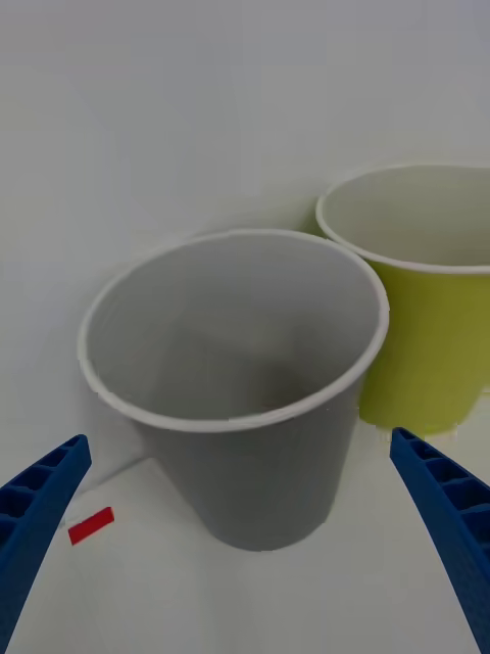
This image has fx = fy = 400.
Of pixel column 83, row 55 and pixel column 124, row 522, the camera is farther from pixel column 124, row 522.
From the viewpoint of this photo, pixel column 271, row 58 is 31.3 cm away.
The distance between the lens and pixel column 449, row 427 is 42.9 cm.
The actual distance between pixel column 373, row 323 and pixel column 247, row 102 is close to 20.5 cm.
The 3D distance between pixel column 124, row 522 and pixel column 449, row 427 comes to 35.5 cm.
Of pixel column 347, row 395 and pixel column 373, row 323, the one nearer the lens is pixel column 347, row 395.
The real-world distance between pixel column 347, row 395 and pixel column 83, row 55 is approximately 27.0 cm.
